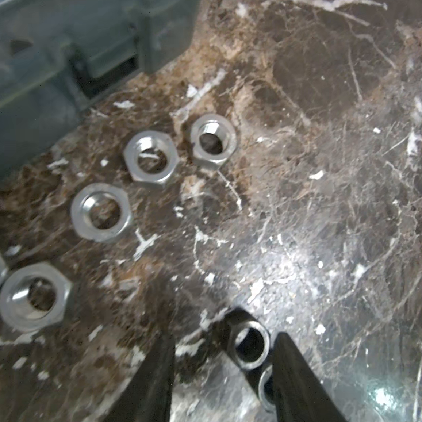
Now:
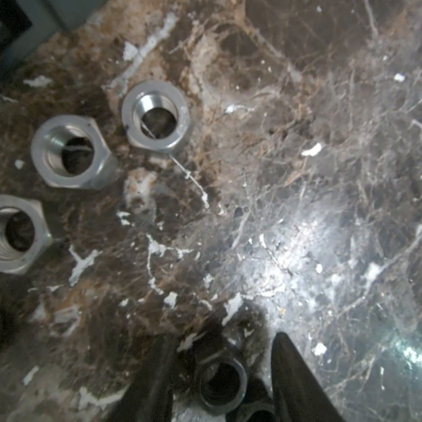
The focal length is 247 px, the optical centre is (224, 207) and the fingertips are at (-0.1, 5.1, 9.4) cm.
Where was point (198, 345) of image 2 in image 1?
[229, 317]
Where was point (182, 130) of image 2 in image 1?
[231, 150]
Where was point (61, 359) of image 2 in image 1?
[121, 321]
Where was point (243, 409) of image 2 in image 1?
[265, 367]
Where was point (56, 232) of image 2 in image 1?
[131, 216]
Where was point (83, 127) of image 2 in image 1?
[164, 140]
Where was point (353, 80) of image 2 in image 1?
[345, 129]
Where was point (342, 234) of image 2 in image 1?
[338, 239]
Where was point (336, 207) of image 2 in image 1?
[333, 219]
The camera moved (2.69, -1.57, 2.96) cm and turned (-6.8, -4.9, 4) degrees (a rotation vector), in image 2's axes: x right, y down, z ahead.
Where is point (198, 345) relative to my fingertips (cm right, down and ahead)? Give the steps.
In image 1: (229, 317)
Lens distortion: small
With the camera's turn undone = (229, 317) rotated by (6.8, 4.9, -4) degrees = (256, 283)
Parallax in y = 283 − 345 = -62 px
Pixels from centre = 283 − 207 = 76 px
Depth = (focal length × move down − pixels from centre × move ahead) ÷ parallax = (247 × (-1.57) − 76 × 2.96) ÷ (-62) = (-387.79 − 224.96) ÷ (-62) = -612.75 ÷ (-62) = 9.9 cm
Right of the camera ≈ -1.0 cm
Down from the camera ≈ 5.2 cm
Offset = (right, down, depth) − fingertips = (-1.0, 5.2, 9.9) − (-0.1, 5.1, 9.4) = (-0.9, 0.1, 0.5) cm
Between the fingers? yes
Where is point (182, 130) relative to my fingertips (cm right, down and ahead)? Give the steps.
In image 1: (231, 150)
Lens distortion: small
With the camera's turn undone = (231, 150) rotated by (6.8, 4.9, -4) degrees = (248, 117)
Parallax in x = 248 − 182 = 66 px
Pixels from centre = 248 − 224 = 24 px
Depth = (focal length × move right − pixels from centre × move ahead) ÷ parallax = (247 × 2.69 − 24 × 2.96) ÷ 66 = (664.43 − 71.04) ÷ 66 = 593.39 ÷ 66 = 9.0 cm
Right of the camera ≈ -1.5 cm
Down from the camera ≈ -2.6 cm
Offset = (right, down, depth) − fingertips = (-1.5, -2.6, 9.0) − (-0.1, 5.1, 9.4) = (-1.4, -7.7, -0.4) cm
Between the fingers? no
